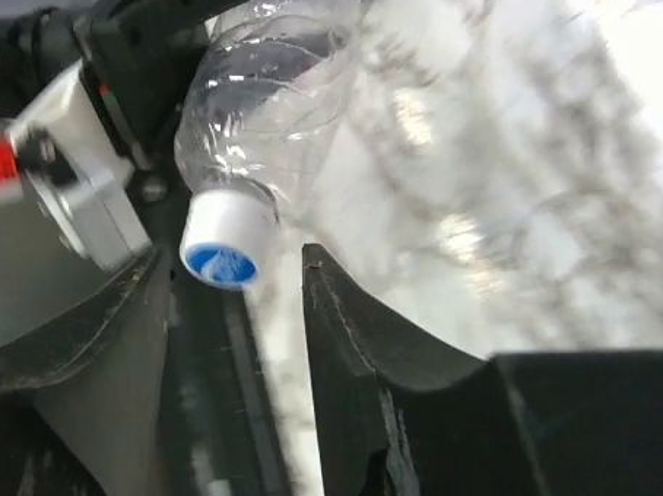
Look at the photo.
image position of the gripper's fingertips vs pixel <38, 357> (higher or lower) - Higher.
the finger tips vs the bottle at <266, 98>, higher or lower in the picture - Lower.
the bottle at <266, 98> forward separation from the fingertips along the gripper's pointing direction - 8.3 centimeters.
